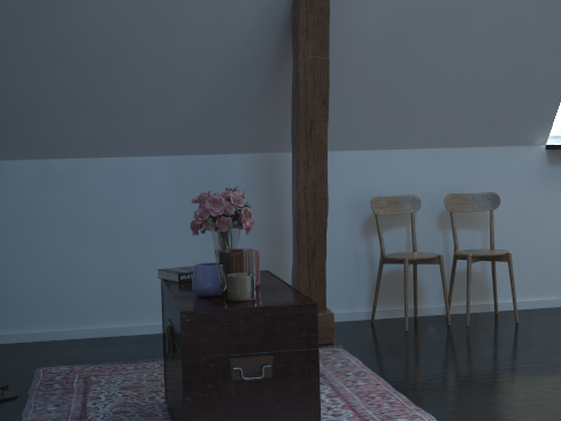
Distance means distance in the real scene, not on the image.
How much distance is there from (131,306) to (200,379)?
8.03 ft

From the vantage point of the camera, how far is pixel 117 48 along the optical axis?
4.96 meters

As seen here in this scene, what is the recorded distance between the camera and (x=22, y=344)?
533cm

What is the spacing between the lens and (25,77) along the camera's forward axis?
500cm

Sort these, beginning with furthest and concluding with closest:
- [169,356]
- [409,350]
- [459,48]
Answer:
[459,48] → [409,350] → [169,356]

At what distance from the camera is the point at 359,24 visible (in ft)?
16.7

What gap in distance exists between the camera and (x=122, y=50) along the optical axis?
497 centimetres

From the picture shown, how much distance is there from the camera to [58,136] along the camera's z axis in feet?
17.3

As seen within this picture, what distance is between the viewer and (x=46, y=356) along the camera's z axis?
5.00m

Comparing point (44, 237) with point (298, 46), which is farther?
point (44, 237)

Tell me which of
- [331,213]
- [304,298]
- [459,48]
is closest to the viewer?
[304,298]

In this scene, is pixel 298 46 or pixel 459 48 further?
pixel 459 48

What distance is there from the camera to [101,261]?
5447 millimetres

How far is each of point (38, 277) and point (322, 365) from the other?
173 centimetres

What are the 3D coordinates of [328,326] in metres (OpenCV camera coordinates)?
(0.24, 0.57, 5.04)

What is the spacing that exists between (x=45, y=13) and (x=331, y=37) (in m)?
1.39

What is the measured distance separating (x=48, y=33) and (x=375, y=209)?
6.33 ft

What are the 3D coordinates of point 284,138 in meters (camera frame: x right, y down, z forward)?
(0.02, -0.39, 5.52)

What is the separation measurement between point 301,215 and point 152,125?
95 centimetres

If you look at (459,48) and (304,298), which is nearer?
(304,298)

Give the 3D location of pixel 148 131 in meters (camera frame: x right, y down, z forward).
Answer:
(-0.68, -0.41, 5.35)

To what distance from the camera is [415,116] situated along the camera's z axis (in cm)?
556

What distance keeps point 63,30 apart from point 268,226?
5.02ft
